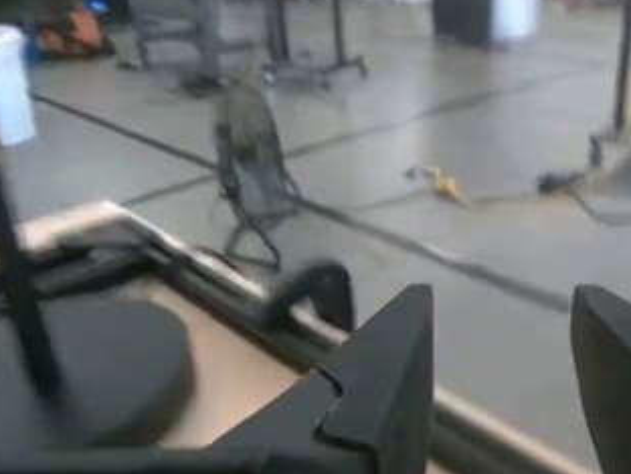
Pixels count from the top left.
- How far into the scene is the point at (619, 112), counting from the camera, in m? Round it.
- 3.17 m
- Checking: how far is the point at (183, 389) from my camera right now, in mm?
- 383 mm
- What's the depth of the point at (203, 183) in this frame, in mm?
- 3172 mm
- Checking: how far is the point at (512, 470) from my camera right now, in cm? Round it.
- 29 cm
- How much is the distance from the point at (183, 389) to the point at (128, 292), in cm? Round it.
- 15 cm
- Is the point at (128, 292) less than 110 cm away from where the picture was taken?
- yes
